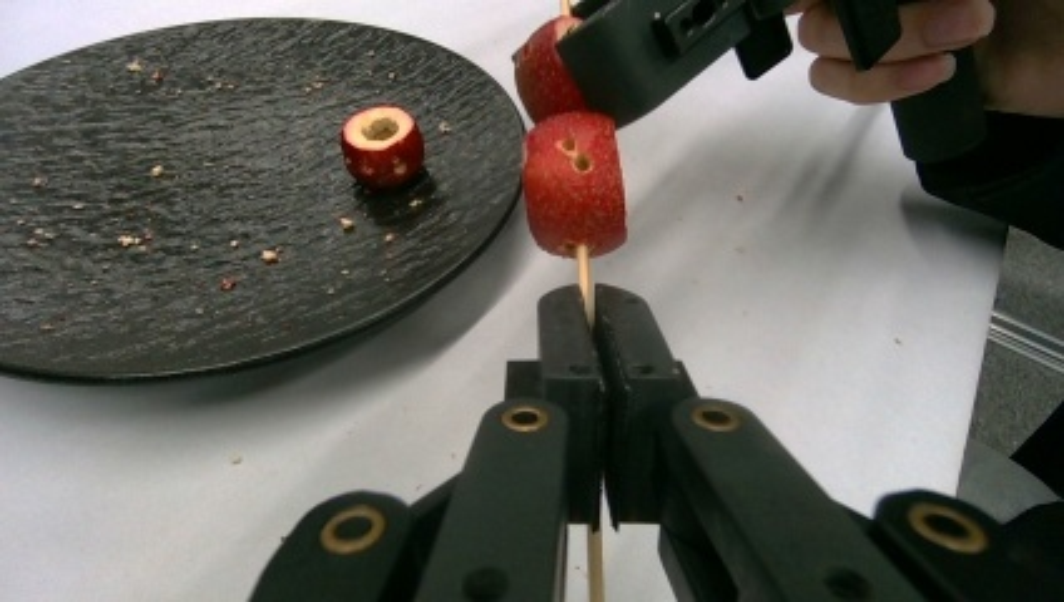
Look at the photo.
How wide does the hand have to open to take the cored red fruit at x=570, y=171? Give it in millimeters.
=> 17 millimeters.
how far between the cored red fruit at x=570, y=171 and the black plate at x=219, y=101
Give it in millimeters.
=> 211 millimeters.
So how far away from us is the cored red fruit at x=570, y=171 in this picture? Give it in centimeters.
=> 9.2 centimeters.
